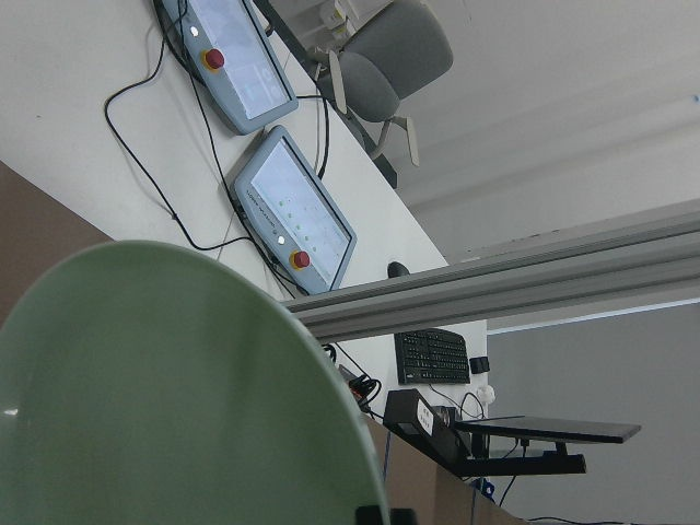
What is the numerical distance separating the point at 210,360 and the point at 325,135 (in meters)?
0.977

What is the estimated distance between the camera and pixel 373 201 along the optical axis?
4.156 ft

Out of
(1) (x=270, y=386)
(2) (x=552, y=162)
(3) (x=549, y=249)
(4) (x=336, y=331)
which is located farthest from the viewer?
(2) (x=552, y=162)

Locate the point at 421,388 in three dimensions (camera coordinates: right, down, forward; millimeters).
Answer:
(180, 312, 1276)

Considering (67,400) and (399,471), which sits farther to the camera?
(399,471)

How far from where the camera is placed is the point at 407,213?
56.45 inches

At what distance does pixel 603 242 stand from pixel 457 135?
2352mm

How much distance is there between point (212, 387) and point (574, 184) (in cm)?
246.0

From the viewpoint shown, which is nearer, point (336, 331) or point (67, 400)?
point (67, 400)

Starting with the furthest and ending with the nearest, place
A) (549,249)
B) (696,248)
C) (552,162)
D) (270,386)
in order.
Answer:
(552,162)
(549,249)
(696,248)
(270,386)

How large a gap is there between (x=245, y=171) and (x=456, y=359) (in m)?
0.925

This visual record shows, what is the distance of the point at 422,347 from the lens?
1311 millimetres

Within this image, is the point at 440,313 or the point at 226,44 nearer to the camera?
the point at 440,313

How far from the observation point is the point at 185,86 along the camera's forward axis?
79.0 cm

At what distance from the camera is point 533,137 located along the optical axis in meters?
2.460

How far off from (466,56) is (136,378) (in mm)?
2497

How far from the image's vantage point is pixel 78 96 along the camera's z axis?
2.062 ft

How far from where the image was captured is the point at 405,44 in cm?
170.5

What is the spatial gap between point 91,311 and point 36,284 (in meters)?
0.023

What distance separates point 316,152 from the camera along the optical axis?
1.077m

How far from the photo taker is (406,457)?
92.2 centimetres

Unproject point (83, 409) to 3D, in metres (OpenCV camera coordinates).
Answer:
(-0.109, 0.059, 0.208)

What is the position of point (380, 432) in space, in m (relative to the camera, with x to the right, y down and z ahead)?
(0.051, 0.286, 0.864)
